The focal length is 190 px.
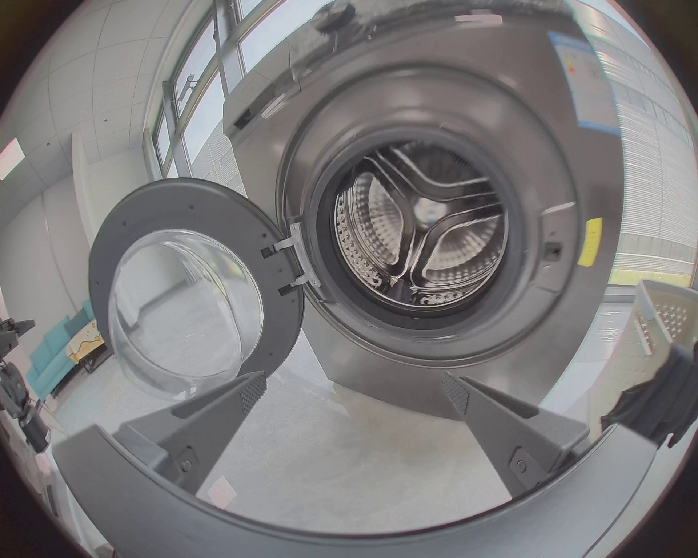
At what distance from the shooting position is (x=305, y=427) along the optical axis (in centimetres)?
47.0

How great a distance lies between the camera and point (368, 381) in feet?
1.511

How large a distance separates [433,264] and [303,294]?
0.372 meters

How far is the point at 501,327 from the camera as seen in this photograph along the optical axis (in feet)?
0.720

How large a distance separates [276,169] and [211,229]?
0.466 feet

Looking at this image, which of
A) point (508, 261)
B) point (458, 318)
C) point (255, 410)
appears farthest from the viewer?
point (255, 410)

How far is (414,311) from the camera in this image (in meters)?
0.346

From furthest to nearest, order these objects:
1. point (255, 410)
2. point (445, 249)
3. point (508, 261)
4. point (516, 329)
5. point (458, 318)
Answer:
point (255, 410) > point (445, 249) > point (458, 318) > point (516, 329) > point (508, 261)

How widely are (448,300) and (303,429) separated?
53.9cm

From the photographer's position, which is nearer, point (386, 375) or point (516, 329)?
point (516, 329)

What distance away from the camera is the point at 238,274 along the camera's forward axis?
0.289m

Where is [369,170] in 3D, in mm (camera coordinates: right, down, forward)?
(57, -307, 486)

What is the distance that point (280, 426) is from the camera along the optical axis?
1.578ft

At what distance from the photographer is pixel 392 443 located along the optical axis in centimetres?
38.3

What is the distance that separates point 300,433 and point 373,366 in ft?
1.079

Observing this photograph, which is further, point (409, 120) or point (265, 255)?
point (265, 255)

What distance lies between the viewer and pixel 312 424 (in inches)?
18.74

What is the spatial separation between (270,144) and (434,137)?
245 mm

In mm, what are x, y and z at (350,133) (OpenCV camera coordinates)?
(2, -177, 195)

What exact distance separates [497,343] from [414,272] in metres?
0.346

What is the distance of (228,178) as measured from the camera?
4.289 feet

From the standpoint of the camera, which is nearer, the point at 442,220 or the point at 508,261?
the point at 508,261

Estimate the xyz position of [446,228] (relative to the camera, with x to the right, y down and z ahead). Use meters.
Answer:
(0.252, -0.132, 0.448)
